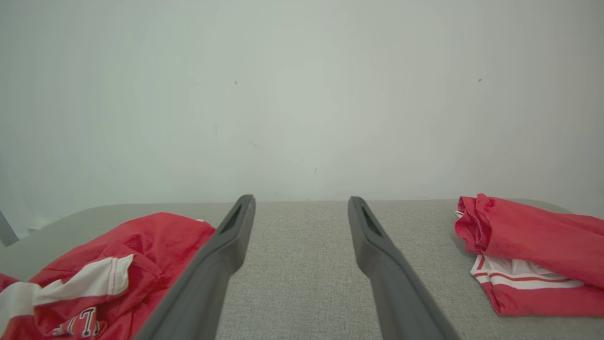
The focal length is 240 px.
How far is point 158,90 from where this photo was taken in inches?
26.33

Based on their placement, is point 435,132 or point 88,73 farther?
point 88,73

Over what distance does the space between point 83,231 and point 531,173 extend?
985 millimetres

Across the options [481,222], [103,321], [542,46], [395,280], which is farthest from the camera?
[542,46]

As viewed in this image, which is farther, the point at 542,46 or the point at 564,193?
the point at 564,193

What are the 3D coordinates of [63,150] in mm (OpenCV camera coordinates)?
(-804, -68, 795)

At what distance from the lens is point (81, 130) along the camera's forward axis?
757 mm

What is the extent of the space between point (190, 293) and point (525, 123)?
71.1 centimetres

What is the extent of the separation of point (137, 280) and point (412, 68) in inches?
23.92

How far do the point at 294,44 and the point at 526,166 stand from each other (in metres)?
0.61

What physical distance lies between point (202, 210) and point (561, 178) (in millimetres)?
830

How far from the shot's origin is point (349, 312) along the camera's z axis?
0.22 meters

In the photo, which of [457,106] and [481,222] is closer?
[481,222]

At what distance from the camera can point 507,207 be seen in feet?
0.94

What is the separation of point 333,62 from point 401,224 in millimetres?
400

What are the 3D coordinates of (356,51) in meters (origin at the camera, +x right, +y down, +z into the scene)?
(0.122, -0.263, 0.550)

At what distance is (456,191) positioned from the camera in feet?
1.93

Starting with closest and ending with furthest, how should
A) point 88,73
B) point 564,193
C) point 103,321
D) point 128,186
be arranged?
point 103,321 < point 564,193 < point 88,73 < point 128,186

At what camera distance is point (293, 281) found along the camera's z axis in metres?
0.26

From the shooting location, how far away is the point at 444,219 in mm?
347

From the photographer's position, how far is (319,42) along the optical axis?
561mm

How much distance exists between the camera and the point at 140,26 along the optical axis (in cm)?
62.8

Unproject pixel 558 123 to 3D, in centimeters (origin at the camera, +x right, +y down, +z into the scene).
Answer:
(56.5, -10.3, 50.5)
